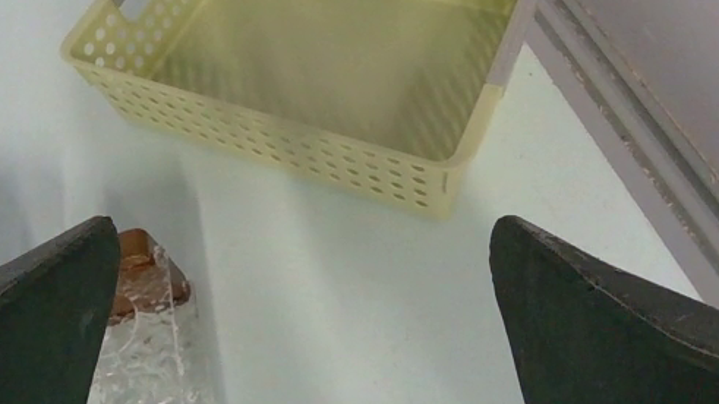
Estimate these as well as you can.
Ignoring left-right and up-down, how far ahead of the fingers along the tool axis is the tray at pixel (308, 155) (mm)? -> approx. 170mm
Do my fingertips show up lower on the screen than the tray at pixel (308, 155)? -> yes
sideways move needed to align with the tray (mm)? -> right 3mm
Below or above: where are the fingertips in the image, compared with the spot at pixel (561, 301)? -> above
